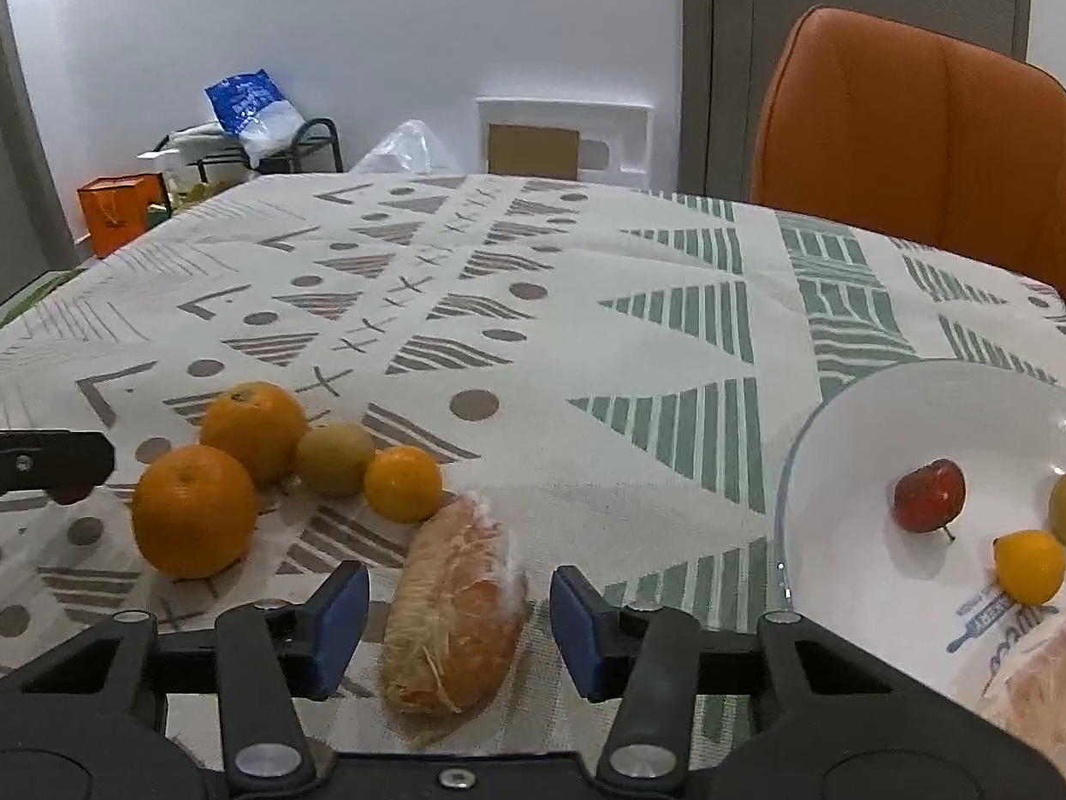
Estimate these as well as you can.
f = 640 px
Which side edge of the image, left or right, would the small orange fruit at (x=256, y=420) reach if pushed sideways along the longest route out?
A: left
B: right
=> B: right
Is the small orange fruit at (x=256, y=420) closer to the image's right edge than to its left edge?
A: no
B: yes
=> A: no
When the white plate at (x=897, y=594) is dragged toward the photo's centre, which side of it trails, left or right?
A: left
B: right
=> B: right
